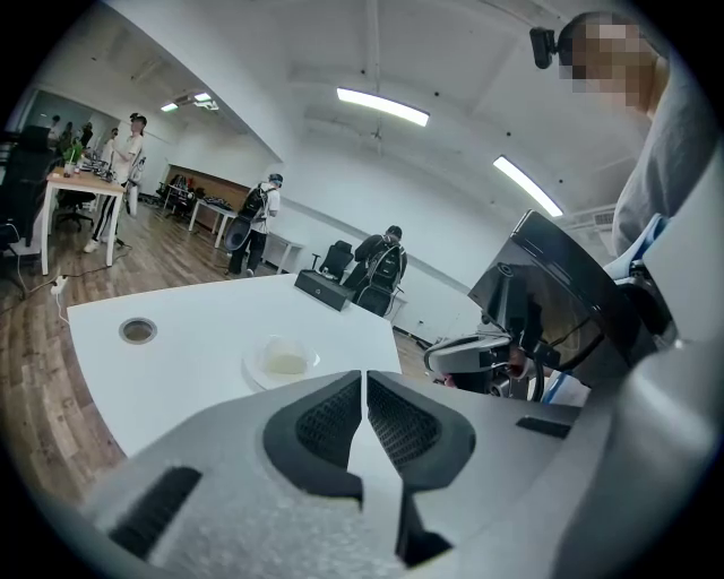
What's the camera's distance to the spot at pixel [377, 134] (m)? Answer: 2.23 meters
Work out how far the plate is from the camera's viewpoint. Measure in m. Answer: 0.29 meters
